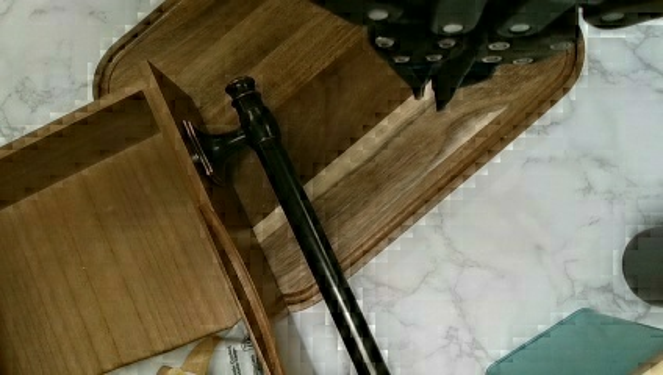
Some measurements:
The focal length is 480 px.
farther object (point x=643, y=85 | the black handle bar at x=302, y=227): point x=643, y=85
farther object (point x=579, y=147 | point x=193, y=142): point x=579, y=147
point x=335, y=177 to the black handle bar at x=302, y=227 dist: 8 centimeters
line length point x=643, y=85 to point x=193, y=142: 40 centimeters
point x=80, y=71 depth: 47 centimeters
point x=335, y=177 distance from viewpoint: 43 centimeters
